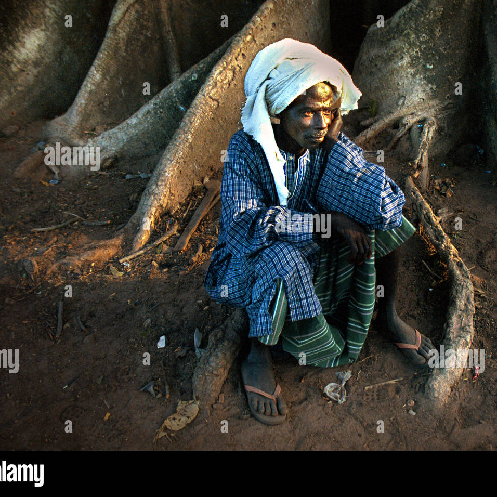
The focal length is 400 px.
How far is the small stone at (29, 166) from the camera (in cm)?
444.5
